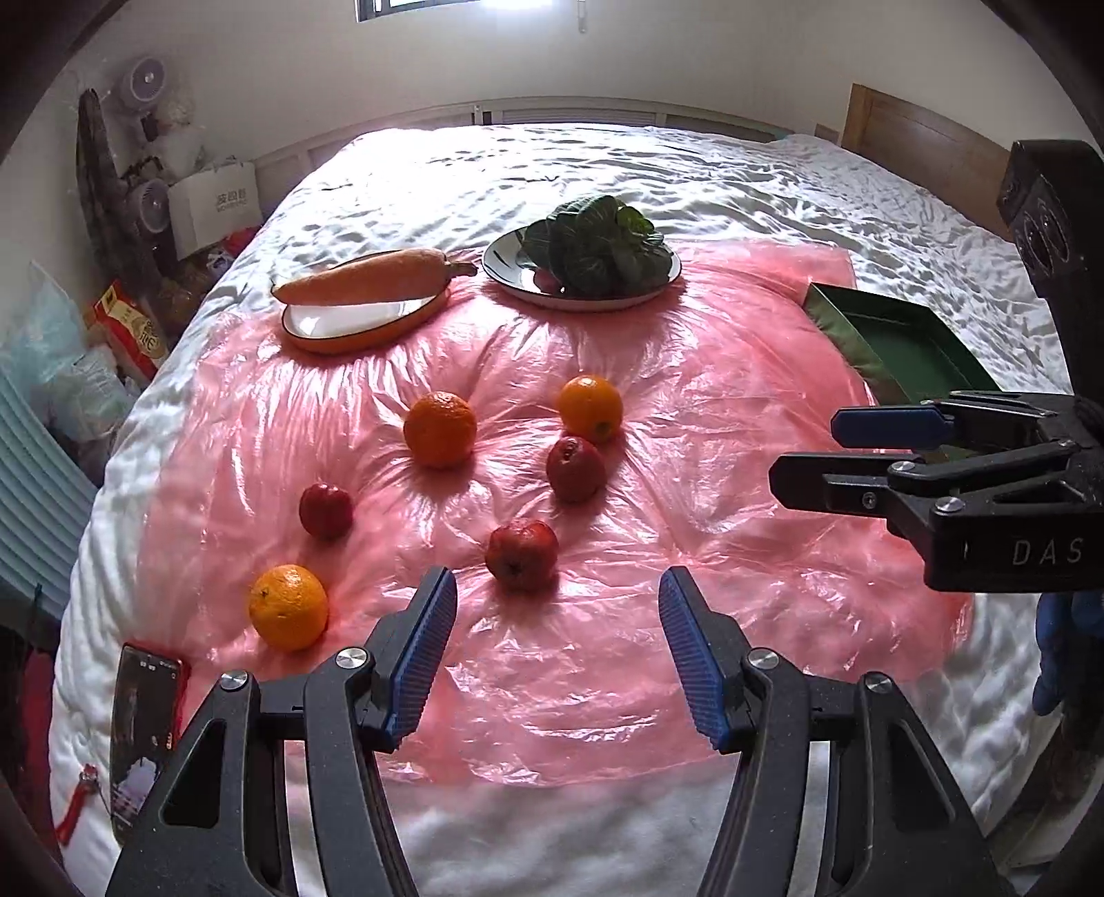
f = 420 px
Q: If the camera's near clipping plane were pushed steadily outward, which of the dark red apple or the long carrot would get clipped first?
A: the dark red apple
Q: Copying the photo's arrangement of the dark red apple and the round orange at (288, 606) onto a shelf, which side would the dark red apple occupy, left or right?
A: right
Q: If this photo were mirrored left-to-right, would the dark red apple then appear to the left of the round orange at (288, 606)?
A: yes
Q: Suppose a sound pulse were emitted from the camera. Which would it hit sooner, the dark red apple or the long carrot?
A: the dark red apple
Q: Turned upside down by a half turn, would the image show the long carrot in its left half?
A: no
